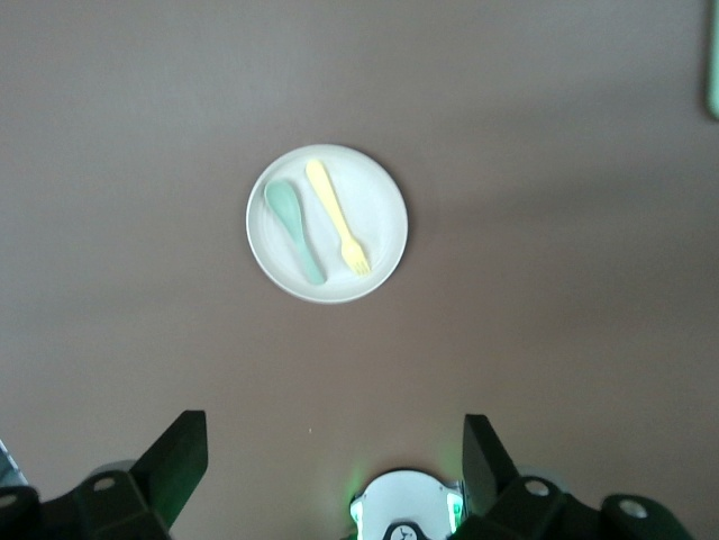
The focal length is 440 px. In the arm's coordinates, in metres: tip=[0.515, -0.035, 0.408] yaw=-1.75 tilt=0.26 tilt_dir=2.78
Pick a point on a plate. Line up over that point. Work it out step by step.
Plate: pixel (371, 199)
Where the gripper would land: (369, 217)
Gap right in the image: about 0.003 m
Gap up in the image: about 0.023 m
Image right, in the arm's axes = (cos(yaw), sin(yaw)) = (cos(-1.75), sin(-1.75)) = (-0.178, -0.984)
Image up, in the arm's axes = (-sin(yaw), cos(yaw)) = (0.984, -0.178)
Move = gap right * image right + gap up * image up = 0.003 * (-0.178, -0.984) + 0.023 * (0.984, -0.178) = (0.022, -0.007) m
New position = tip + move = (0.515, -0.035) + (0.022, -0.007) = (0.537, -0.042) m
Length of the move = sqrt(0.022^2 + (-0.007)^2) = 0.023 m
Already lined up (within 0.02 m)? 0.023 >= 0.02, so no
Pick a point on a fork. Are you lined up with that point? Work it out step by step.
Fork: pixel (353, 253)
Where the gripper would land: (369, 217)
Gap right in the image: about -0.019 m
Gap up in the image: about -0.044 m
Image right, in the arm's axes = (cos(yaw), sin(yaw)) = (cos(-1.75), sin(-1.75)) = (-0.178, -0.984)
Image up, in the arm's axes = (-sin(yaw), cos(yaw)) = (0.984, -0.178)
Move = gap right * image right + gap up * image up = -0.019 * (-0.178, -0.984) + (-0.044) * (0.984, -0.178) = (-0.040, 0.027) m
New position = tip + move = (0.515, -0.035) + (-0.040, 0.027) = (0.475, -0.008) m
Length of the move = sqrt((-0.040)^2 + 0.027^2) = 0.048 m
Lined up (within 0.02 m)? 0.048 >= 0.02, so no
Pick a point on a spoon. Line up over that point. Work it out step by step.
Spoon: pixel (281, 196)
Where the gripper would land: (369, 217)
Gap right in the image: about -0.105 m
Gap up in the image: about 0.029 m
Image right, in the arm's axes = (cos(yaw), sin(yaw)) = (cos(-1.75), sin(-1.75)) = (-0.178, -0.984)
Image up, in the arm's axes = (-sin(yaw), cos(yaw)) = (0.984, -0.178)
Move = gap right * image right + gap up * image up = -0.105 * (-0.178, -0.984) + 0.029 * (0.984, -0.178) = (0.047, 0.098) m
New position = tip + move = (0.515, -0.035) + (0.047, 0.098) = (0.562, 0.063) m
Length of the move = sqrt(0.047^2 + 0.098^2) = 0.109 m
Already lined up (within 0.02 m)? 0.109 >= 0.02, so no
